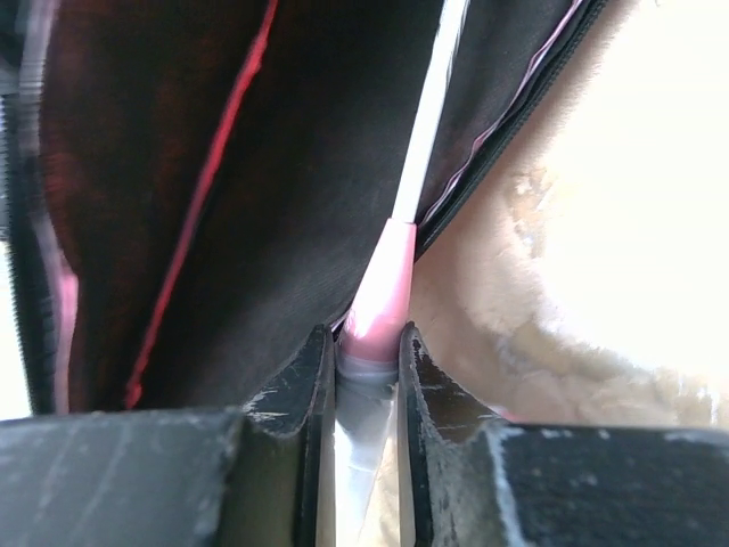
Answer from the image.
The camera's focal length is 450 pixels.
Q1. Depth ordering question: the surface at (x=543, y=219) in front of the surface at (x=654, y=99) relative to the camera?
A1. No

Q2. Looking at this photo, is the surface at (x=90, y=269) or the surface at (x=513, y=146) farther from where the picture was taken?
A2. The farther one is the surface at (x=513, y=146).

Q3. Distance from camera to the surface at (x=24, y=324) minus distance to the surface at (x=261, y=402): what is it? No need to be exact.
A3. The surface at (x=24, y=324) is 4cm farther back.

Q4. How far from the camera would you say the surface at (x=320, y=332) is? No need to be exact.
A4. 12cm from the camera.

